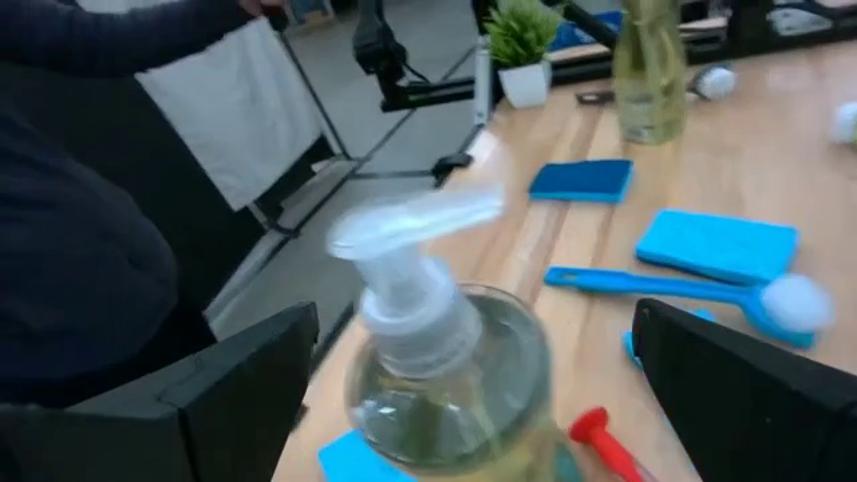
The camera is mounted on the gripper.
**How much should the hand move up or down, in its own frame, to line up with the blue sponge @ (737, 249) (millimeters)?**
69 down

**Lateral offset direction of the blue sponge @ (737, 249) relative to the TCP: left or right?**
right

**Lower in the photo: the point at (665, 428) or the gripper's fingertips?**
the point at (665, 428)

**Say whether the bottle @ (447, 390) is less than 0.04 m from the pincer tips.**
yep

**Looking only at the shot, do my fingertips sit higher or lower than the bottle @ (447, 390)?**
higher

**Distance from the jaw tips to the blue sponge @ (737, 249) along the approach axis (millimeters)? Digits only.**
221

